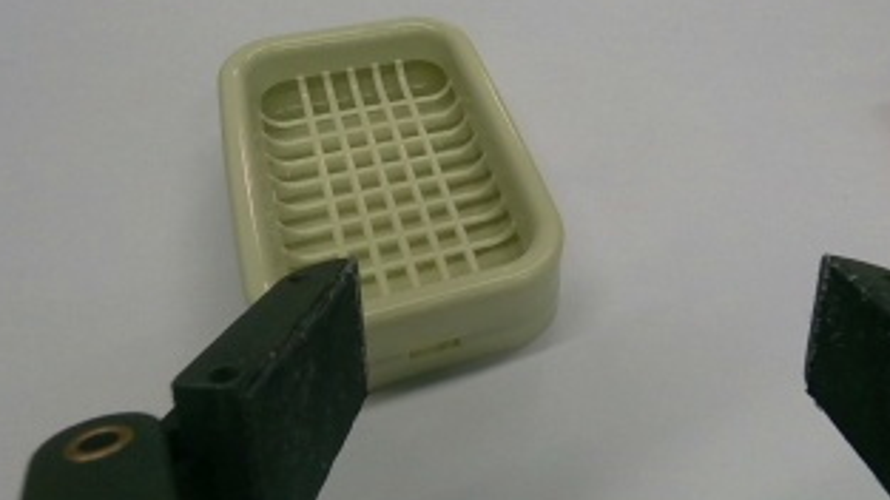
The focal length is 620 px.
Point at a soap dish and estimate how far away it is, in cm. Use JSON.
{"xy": [382, 188], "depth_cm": 19.3}
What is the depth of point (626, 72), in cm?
26.4
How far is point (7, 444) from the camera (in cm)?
15.6
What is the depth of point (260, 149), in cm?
18.9
